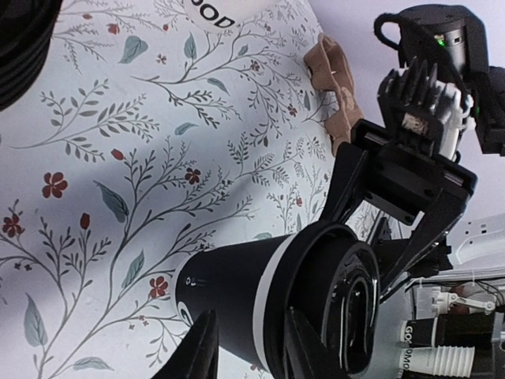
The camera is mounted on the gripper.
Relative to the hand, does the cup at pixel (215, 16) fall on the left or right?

left

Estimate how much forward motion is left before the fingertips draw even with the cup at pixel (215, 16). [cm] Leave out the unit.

20.2

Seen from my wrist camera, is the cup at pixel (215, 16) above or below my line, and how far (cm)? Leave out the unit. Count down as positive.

-13.7

